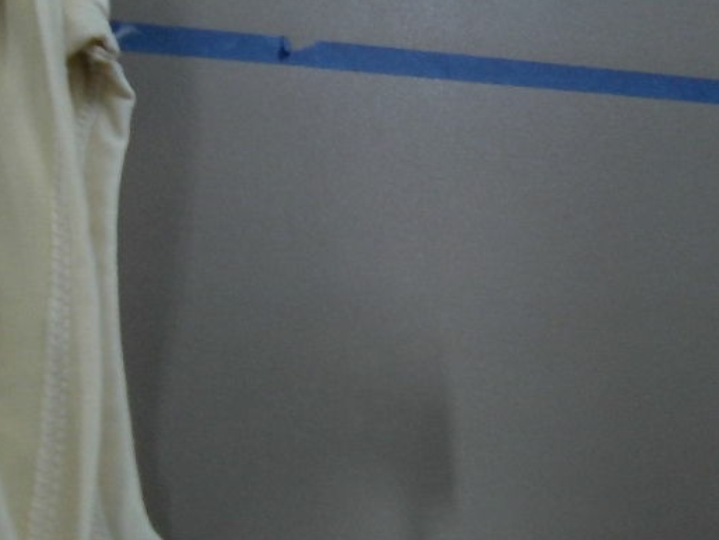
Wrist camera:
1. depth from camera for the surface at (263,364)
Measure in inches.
Around 8.1 inches.
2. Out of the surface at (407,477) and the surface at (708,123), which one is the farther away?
The surface at (708,123).
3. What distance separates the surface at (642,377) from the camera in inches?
Around 8.9 inches.
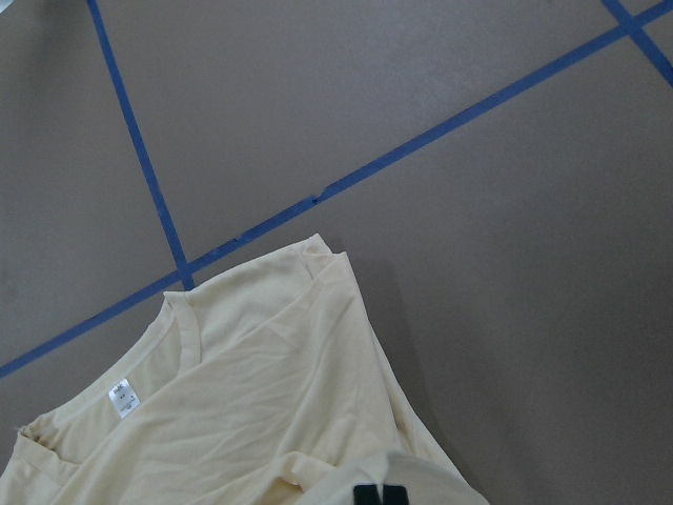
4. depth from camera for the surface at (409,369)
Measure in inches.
Around 13.5 inches.
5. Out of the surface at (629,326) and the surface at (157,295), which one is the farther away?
The surface at (157,295).
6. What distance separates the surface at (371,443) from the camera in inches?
Around 13.1 inches.
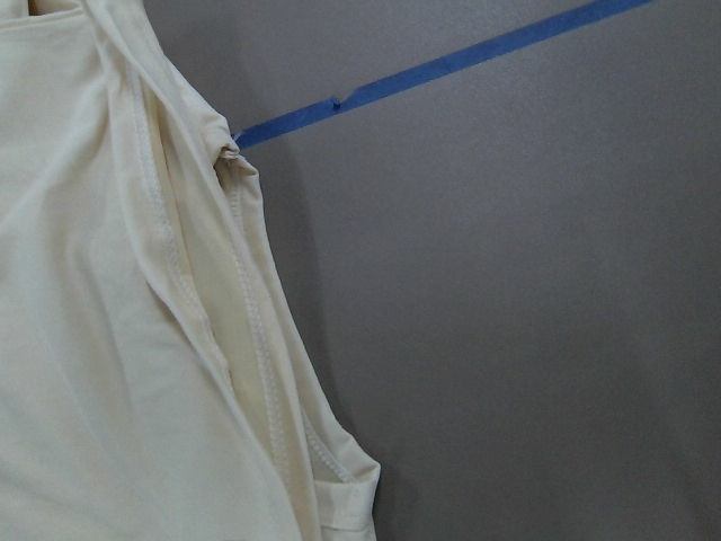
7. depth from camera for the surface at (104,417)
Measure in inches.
Around 9.7 inches.
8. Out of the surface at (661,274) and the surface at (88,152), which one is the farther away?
The surface at (88,152).
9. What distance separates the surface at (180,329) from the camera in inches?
Around 9.7 inches.
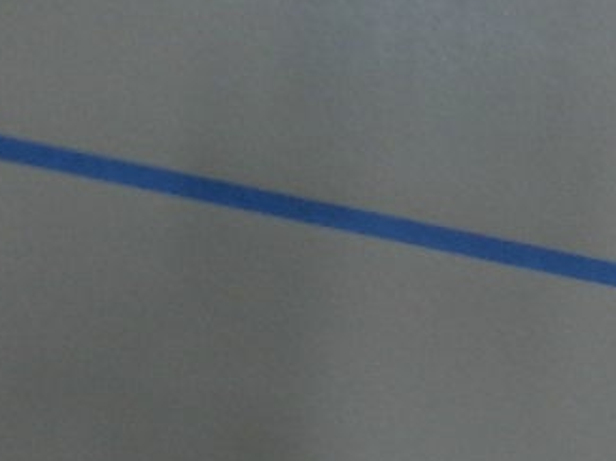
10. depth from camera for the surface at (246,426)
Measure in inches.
Around 13.7 inches.
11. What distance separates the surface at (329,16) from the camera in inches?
Around 14.5 inches.
